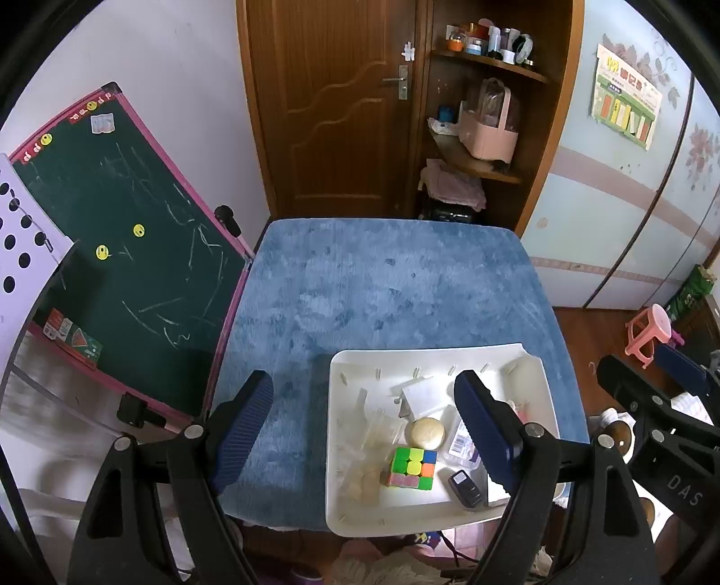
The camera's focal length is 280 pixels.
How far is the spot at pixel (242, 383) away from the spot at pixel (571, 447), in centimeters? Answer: 45.8 centimeters
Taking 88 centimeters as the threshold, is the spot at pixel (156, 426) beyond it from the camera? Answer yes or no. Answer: no
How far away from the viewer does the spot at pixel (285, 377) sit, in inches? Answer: 16.9 inches
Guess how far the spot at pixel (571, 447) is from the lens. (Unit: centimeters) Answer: 6.2 centimeters
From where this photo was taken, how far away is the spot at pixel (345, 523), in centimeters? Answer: 27.7 centimeters
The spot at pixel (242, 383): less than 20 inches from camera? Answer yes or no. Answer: yes
